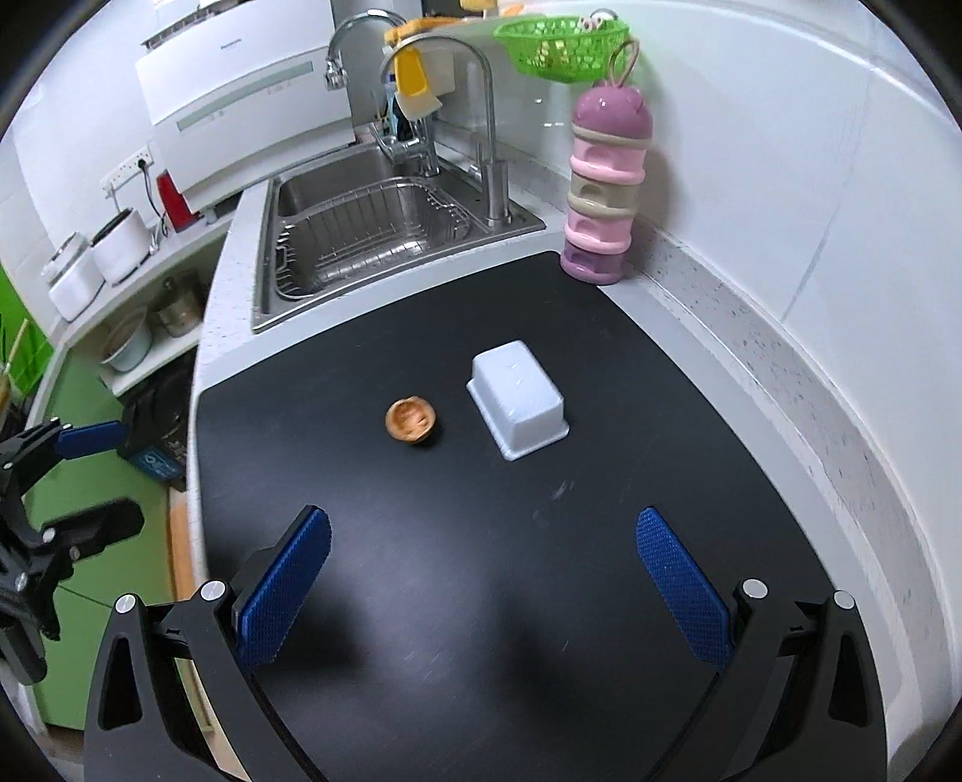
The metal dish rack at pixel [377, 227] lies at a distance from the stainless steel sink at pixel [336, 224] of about 8.6cm.
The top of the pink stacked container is 19.9cm above the counter.
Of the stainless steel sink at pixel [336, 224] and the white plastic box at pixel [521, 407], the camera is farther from the stainless steel sink.
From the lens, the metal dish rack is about 65.5cm away.
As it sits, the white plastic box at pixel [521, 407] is 3.7cm tall.
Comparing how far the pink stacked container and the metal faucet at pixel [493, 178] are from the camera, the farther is the metal faucet.
